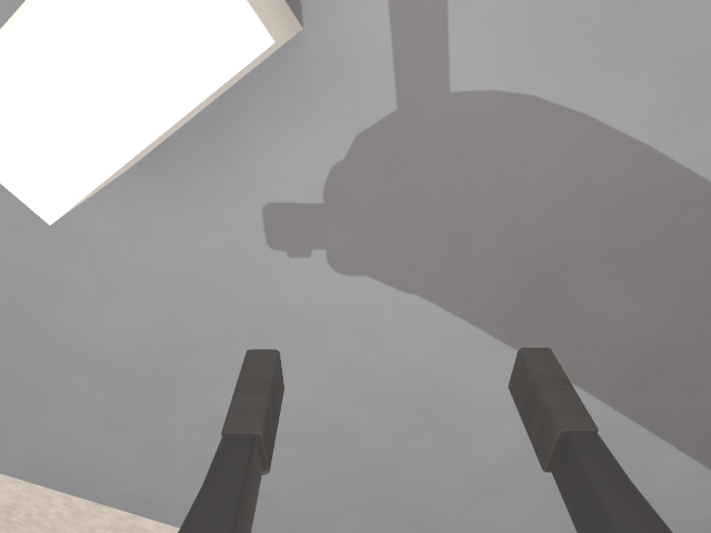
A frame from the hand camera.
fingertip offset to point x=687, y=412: 17.3cm to the right, 10.3cm down, 6.7cm forward
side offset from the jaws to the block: 6.8cm to the left
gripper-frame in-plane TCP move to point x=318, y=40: 2.4cm to the left, 7.9cm up
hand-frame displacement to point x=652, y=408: 15.3cm to the right, 10.0cm down, 6.7cm forward
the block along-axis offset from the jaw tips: 2.0cm
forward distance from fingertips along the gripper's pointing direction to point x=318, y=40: 6.9cm
